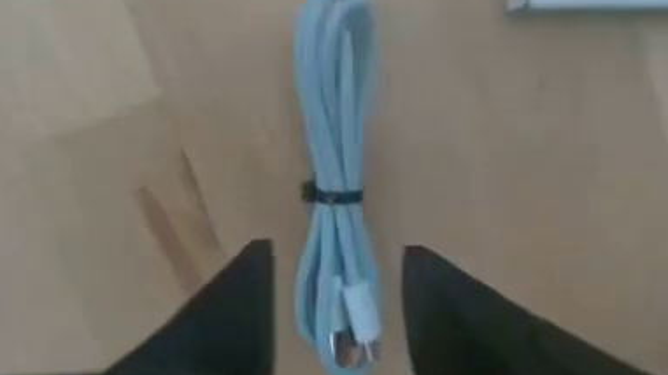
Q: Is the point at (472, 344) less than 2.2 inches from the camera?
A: no
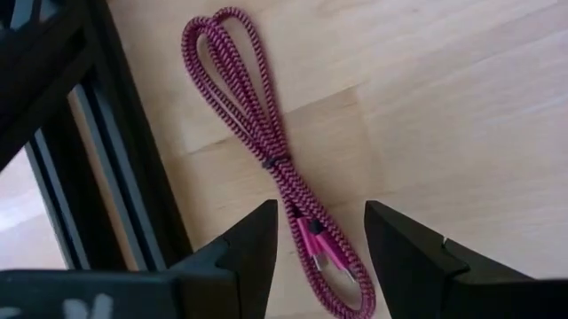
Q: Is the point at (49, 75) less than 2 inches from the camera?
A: no
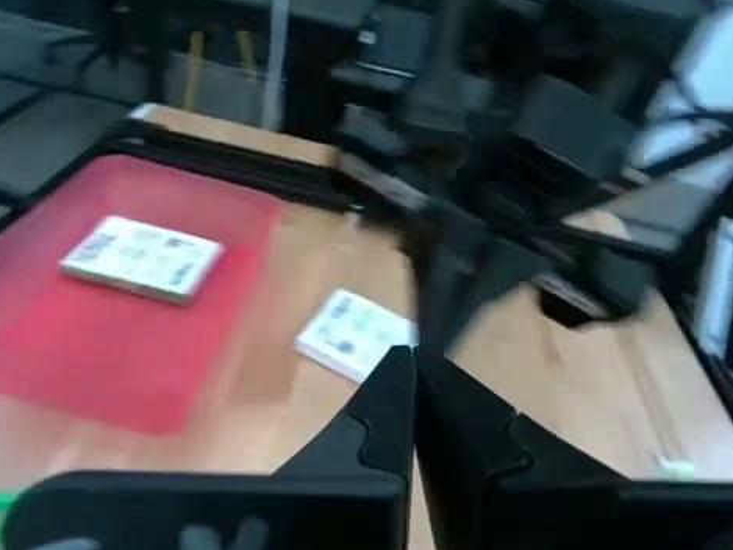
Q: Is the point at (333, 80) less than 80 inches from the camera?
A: yes
